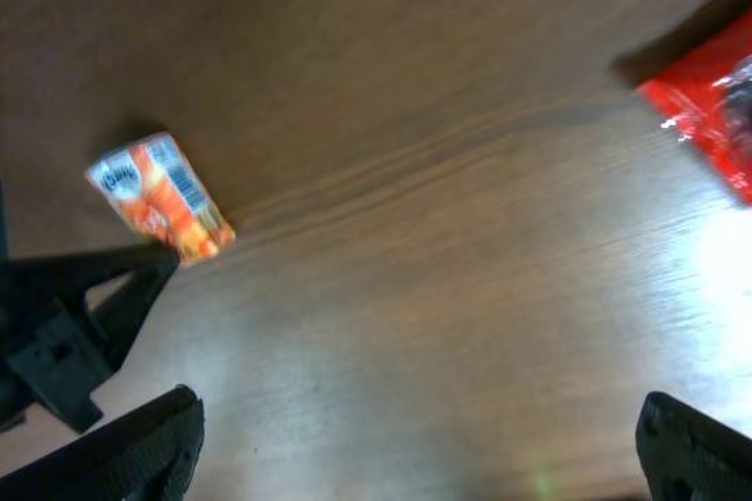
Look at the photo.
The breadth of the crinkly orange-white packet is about 5.0 cm.
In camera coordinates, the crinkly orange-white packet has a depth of 26.3 cm.
